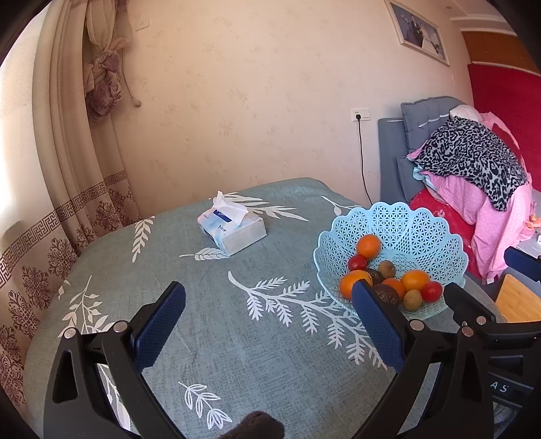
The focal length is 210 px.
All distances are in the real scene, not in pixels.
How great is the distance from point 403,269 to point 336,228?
12.4 centimetres

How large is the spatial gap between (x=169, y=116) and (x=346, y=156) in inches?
44.74

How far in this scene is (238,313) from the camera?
0.260m

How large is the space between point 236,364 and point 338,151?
1355mm

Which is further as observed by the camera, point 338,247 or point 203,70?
point 203,70

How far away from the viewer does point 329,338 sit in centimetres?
20.6

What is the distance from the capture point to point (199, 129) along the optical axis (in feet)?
3.275

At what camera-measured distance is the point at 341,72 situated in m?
1.048

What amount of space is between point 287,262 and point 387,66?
1.750 m

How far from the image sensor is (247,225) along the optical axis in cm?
37.6

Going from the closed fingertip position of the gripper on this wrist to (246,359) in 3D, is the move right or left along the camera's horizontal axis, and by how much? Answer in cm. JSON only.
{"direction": "left", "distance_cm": 2.4}

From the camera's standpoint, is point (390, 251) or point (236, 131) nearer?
point (390, 251)

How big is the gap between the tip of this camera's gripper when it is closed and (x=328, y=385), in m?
0.143

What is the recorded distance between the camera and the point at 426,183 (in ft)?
3.548

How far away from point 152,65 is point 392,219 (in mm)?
1278

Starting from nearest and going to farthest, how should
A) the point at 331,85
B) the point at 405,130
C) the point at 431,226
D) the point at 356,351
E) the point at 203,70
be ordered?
the point at 356,351, the point at 431,226, the point at 203,70, the point at 331,85, the point at 405,130

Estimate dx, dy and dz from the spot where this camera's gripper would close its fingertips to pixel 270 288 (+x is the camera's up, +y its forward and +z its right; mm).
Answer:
(-59, 160, 4)

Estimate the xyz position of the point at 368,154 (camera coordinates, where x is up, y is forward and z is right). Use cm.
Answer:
(50.3, 135.0, 73.4)

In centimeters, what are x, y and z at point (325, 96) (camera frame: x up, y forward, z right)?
(80.0, 110.0, 36.0)

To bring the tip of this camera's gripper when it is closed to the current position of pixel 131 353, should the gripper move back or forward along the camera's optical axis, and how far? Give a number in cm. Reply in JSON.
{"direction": "back", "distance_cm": 7.7}

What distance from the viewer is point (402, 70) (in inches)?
43.85

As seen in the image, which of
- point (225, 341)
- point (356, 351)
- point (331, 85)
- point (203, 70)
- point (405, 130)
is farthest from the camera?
point (405, 130)

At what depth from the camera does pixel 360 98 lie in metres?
1.160

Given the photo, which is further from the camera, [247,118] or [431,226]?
[247,118]

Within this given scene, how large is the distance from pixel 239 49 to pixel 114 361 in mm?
1302

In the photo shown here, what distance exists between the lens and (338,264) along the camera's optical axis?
0.287 meters

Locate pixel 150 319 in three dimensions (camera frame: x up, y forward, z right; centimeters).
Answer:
(-4.0, 7.0, -4.9)
